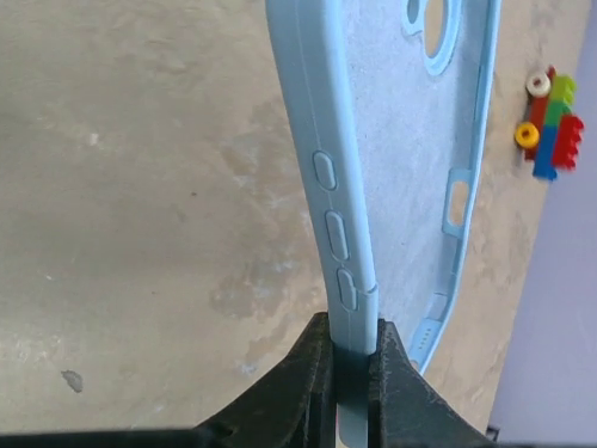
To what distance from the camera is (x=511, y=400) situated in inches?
29.57

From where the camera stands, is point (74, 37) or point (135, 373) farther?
point (135, 373)

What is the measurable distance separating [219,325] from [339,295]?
216 mm

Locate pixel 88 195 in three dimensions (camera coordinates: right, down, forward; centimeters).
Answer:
(-8.9, -1.2, 24.0)

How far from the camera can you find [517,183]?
0.642 m

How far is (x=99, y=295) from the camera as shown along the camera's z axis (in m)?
0.252

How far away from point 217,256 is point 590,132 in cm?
69.5

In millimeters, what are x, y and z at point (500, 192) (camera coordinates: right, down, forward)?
(249, -39, 603)

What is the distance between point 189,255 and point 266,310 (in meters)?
0.074

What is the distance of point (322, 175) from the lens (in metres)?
0.082

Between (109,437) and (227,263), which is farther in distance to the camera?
(227,263)

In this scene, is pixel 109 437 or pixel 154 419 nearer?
pixel 109 437

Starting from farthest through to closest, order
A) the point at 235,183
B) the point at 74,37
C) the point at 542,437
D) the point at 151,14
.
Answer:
1. the point at 542,437
2. the point at 235,183
3. the point at 151,14
4. the point at 74,37

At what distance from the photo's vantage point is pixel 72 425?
254 mm

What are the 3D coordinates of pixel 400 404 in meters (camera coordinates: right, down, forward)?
(0.017, 0.030, 0.082)

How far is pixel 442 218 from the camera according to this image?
167 millimetres

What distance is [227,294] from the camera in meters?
0.309

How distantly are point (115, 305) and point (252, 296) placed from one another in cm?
8.8

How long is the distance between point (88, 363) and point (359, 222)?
0.688 feet

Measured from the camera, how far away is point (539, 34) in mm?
608

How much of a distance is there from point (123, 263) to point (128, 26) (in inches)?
4.17

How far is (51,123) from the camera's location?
225 mm

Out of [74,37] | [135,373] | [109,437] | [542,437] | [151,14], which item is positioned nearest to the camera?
[109,437]
